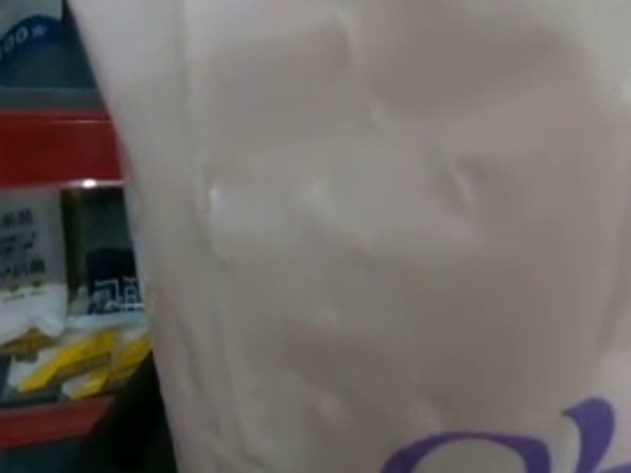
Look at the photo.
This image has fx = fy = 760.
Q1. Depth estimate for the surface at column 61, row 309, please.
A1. In camera coordinates, the surface at column 61, row 309 has a depth of 674 mm.

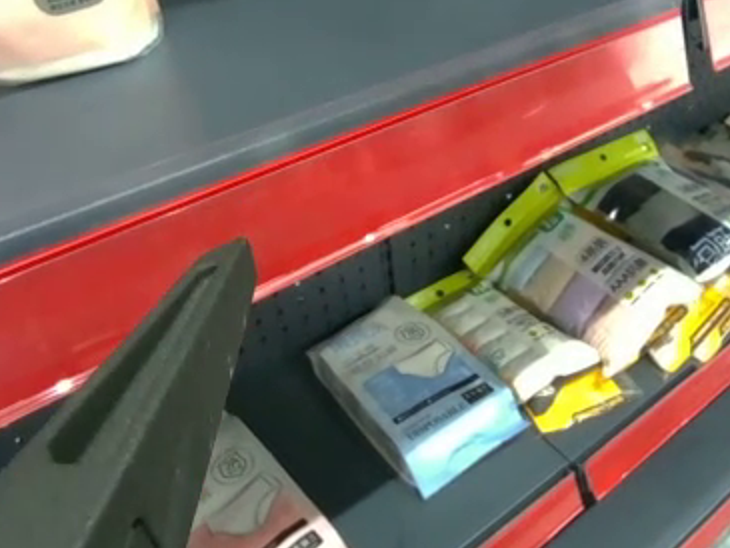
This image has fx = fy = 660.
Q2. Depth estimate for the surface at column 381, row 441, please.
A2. In camera coordinates, the surface at column 381, row 441 has a depth of 583 mm.

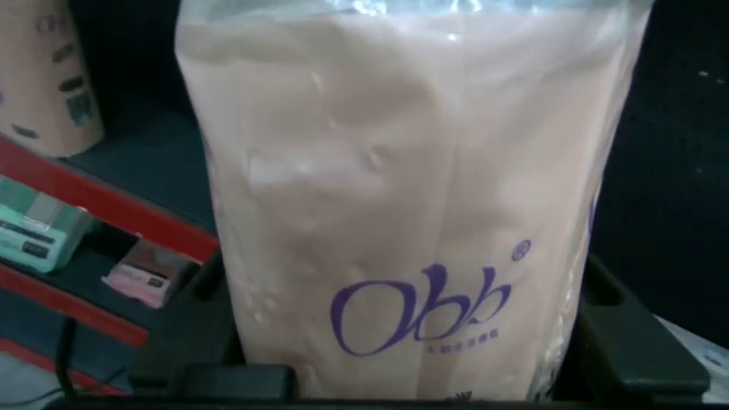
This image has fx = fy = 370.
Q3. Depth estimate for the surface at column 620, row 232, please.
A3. In camera coordinates, the surface at column 620, row 232 has a depth of 593 mm.

